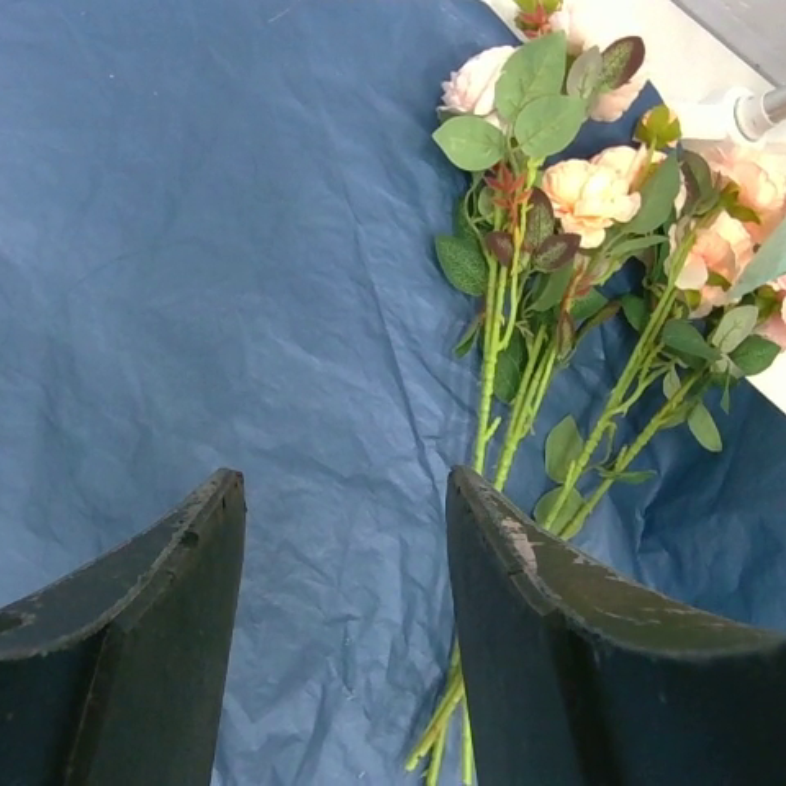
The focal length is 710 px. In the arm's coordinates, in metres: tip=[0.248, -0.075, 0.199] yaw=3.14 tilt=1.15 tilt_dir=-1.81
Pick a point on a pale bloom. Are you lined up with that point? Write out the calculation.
Pale bloom: pixel (469, 90)
Spot straight below the gripper: (149, 516)
Error right in the picture ≈ 0.160 m
Error up in the picture ≈ 0.239 m
Picture right, in the arm's axes = (cos(yaw), sin(yaw)) = (cos(3.14), sin(3.14)) = (-1.000, 0.002)
Picture up, in the arm's axes = (-sin(yaw), cos(yaw)) = (-0.002, -1.000)
Move = error right · picture right + error up · picture up = 0.160 · (-1.000, 0.002) + 0.239 · (-0.002, -1.000) = (-0.160, -0.239) m
New position = tip + move = (0.248, -0.075) + (-0.160, -0.239) = (0.088, -0.314) m
Length of the move = √((-0.160)² + (-0.239)²) = 0.288 m
Lined up (within 0.02 m)? 0.288 ≥ 0.02, so no
